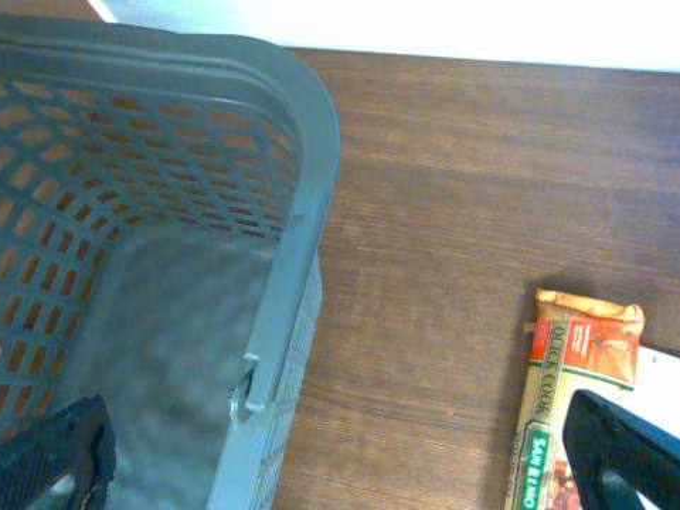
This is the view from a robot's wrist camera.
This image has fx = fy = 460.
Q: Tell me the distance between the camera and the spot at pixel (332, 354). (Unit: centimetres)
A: 46.3cm.
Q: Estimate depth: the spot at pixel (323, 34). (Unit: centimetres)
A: 56.5cm.
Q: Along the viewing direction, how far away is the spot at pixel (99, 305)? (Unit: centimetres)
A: 47.1cm.
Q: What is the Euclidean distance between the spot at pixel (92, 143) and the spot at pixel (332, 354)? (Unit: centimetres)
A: 28.4cm.
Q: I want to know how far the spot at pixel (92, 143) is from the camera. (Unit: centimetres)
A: 36.0cm.
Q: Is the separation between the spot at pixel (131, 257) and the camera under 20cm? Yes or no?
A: No.
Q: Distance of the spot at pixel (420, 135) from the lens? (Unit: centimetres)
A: 52.8cm.
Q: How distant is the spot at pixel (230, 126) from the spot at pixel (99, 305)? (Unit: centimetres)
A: 29.3cm.
